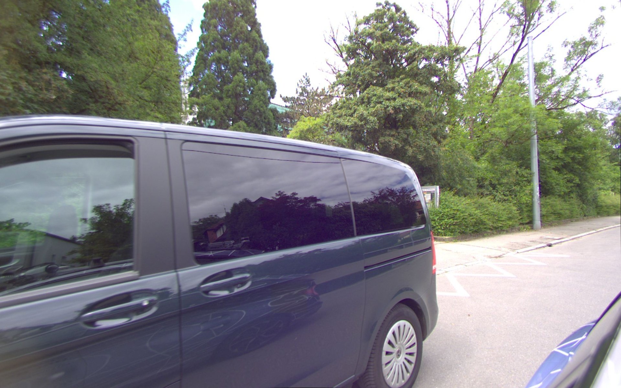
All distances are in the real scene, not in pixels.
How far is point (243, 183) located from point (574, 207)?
2387 cm

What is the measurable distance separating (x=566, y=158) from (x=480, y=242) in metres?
13.7

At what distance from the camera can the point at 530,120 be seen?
1521cm

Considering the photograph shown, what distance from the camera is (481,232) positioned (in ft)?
40.6

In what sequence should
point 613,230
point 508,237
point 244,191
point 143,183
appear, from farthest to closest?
point 613,230, point 508,237, point 244,191, point 143,183

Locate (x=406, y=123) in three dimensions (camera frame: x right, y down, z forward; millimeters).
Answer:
(4230, -2736, 13542)

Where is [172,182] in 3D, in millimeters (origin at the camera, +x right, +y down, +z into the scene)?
(-604, -35, 1452)

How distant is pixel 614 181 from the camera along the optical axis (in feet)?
96.6

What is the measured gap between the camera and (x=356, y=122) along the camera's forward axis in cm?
1154

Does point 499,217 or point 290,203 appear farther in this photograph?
point 499,217

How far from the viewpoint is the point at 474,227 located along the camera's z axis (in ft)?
39.5

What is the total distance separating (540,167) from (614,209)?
15791 millimetres

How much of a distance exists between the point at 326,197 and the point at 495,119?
19.8 m

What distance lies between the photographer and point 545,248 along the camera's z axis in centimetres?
990

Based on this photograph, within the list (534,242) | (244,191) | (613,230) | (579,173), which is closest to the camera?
(244,191)

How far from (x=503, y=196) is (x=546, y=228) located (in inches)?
111

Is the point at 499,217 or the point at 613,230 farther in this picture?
the point at 613,230

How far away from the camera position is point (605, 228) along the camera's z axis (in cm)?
1528

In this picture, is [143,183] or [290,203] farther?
[290,203]

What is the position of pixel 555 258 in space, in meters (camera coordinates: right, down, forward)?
(6.09, 1.61, 7.85)

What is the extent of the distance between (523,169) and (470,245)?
8124mm

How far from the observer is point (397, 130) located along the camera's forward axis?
1176cm

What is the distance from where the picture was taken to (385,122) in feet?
47.0
